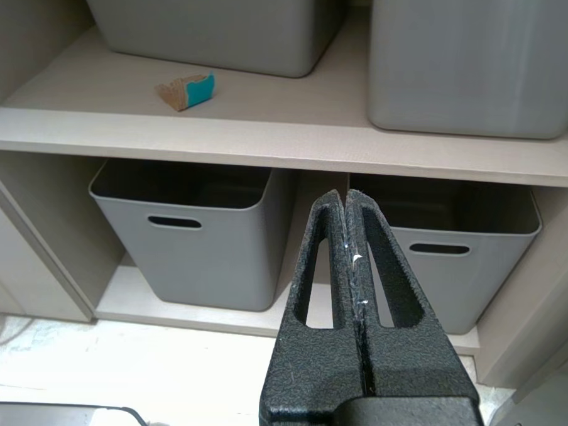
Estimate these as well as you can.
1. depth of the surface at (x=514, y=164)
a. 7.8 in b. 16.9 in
b
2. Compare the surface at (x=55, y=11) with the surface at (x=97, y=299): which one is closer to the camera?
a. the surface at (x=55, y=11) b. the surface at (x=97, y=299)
a
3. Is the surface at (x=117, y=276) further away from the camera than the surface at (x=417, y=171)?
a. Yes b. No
a
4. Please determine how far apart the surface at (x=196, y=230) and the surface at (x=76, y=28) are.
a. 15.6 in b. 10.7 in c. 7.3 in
a
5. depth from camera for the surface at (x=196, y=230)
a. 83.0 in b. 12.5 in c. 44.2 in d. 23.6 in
d
